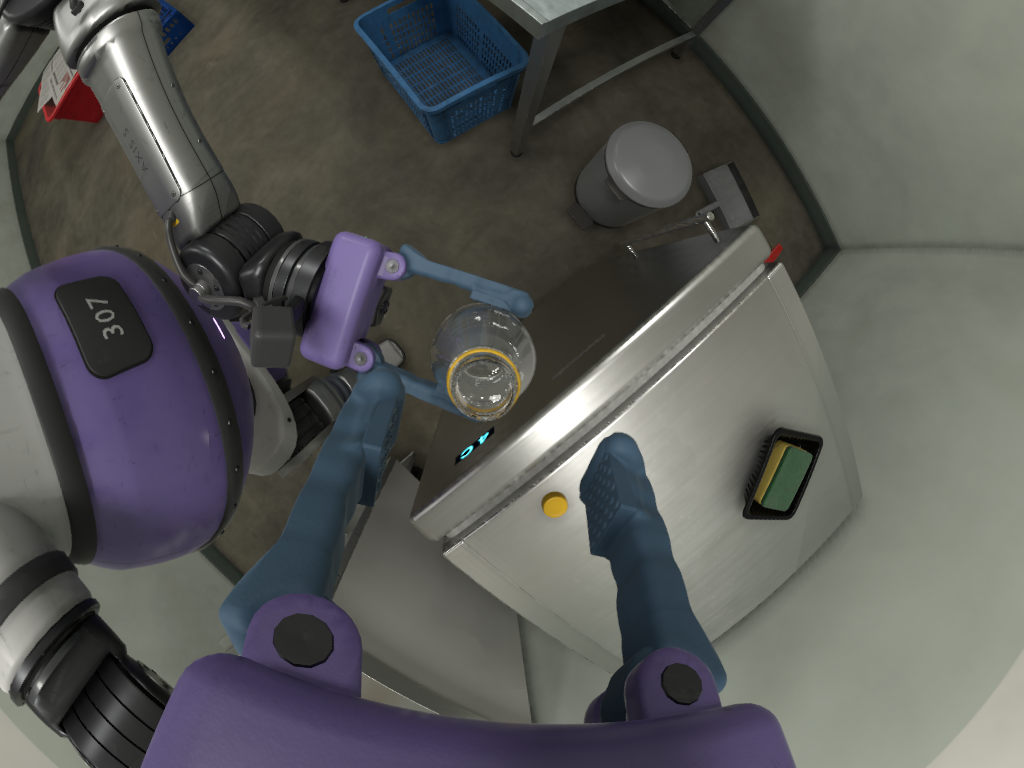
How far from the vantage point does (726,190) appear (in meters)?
1.210

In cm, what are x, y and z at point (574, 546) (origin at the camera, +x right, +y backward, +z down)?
(8.2, -47.6, 21.4)

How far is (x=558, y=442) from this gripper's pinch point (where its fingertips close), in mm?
320

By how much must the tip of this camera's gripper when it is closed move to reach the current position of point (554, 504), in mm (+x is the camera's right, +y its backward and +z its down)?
(55, -310, 123)

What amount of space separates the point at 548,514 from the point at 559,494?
2.8cm

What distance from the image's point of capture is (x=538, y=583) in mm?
486

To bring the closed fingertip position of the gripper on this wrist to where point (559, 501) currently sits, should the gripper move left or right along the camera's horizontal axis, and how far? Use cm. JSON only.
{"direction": "right", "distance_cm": 6.1}

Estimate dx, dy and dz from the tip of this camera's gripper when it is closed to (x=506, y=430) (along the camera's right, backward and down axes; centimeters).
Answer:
(-0.2, -33.3, 3.7)

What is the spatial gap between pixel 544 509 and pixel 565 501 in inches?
1.05

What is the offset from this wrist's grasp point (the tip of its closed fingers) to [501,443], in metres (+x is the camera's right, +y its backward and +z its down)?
(-0.007, -0.313, 0.050)

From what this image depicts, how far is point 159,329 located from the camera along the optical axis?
26.3cm

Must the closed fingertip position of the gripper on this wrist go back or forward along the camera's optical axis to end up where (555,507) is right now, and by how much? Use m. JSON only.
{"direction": "forward", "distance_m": 0.311}

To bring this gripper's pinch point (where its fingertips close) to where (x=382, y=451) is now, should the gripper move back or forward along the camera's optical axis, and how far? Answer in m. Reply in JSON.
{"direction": "back", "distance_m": 0.040}

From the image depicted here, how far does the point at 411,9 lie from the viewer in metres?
0.796

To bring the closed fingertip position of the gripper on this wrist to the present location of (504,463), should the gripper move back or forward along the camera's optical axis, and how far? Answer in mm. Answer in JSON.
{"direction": "forward", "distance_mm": 311}

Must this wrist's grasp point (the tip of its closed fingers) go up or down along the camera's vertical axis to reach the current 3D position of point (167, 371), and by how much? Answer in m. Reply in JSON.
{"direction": "up", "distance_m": 0.031}

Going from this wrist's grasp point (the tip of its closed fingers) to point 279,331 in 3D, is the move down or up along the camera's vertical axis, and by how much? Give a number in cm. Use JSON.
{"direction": "up", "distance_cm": 4.5}

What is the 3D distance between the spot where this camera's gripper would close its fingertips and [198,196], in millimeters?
247

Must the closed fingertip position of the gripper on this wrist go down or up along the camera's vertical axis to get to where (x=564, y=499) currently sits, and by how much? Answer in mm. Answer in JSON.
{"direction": "down", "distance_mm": 117}

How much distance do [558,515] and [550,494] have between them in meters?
0.029
